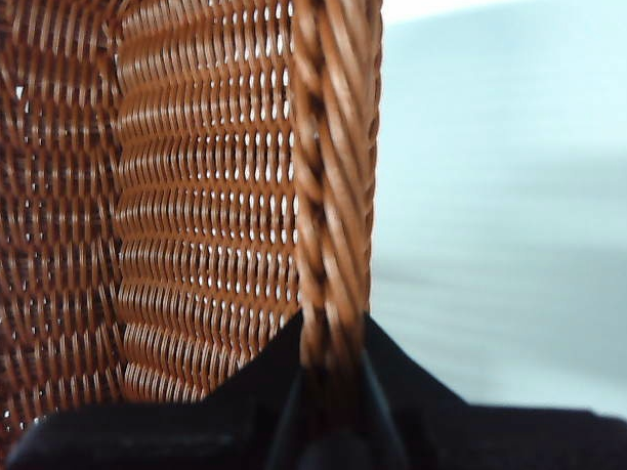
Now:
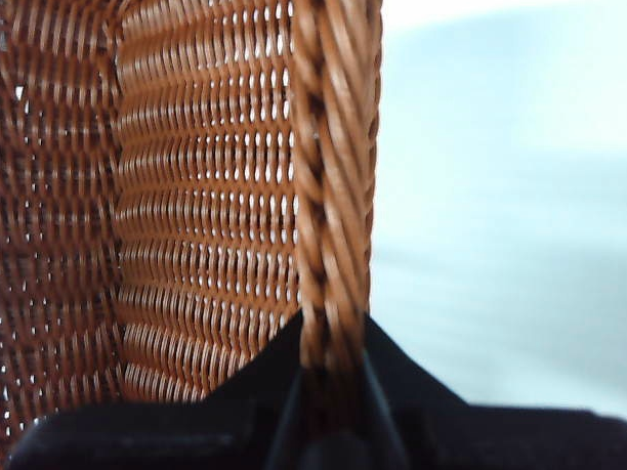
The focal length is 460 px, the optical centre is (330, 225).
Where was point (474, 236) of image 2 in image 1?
[427, 252]
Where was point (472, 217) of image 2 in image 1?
[425, 235]
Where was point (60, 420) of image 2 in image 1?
on the gripper
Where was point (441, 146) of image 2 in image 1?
[393, 169]
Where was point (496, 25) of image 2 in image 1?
[439, 52]
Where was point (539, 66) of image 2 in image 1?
[479, 89]
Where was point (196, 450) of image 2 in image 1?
on the gripper
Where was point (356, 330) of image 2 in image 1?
on the gripper
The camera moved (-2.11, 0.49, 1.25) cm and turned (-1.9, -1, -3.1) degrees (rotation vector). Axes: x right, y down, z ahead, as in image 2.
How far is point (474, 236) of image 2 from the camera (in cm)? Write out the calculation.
In image 1: (427, 252)
Lens distortion: small
With the camera's turn undone = (427, 252) rotated by (1.9, 1, 3.1) degrees = (434, 242)
Disparity in x = 434 - 474 = -40 px
Pixels from centre = 434 - 330 = 104 px
Depth = (focal length × move right - pixels from centre × move ahead) / disparity = (460 × (-2.11) - 104 × 1.25) / (-40) = (-970.6 - 130) / (-40) = -1100.6 / (-40) = 27.5 cm
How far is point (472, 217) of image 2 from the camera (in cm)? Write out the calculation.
In image 1: (425, 235)
Lens distortion: small
With the camera's turn undone = (425, 235) rotated by (1.9, 1, 3.1) degrees = (433, 225)
Disparity in x = 433 - 472 = -39 px
Pixels from centre = 433 - 330 = 103 px
Depth = (focal length × move right - pixels from centre × move ahead) / disparity = (460 × (-2.11) - 103 × 1.25) / (-39) = (-970.6 - 128.75) / (-39) = -1099.35 / (-39) = 28.2 cm
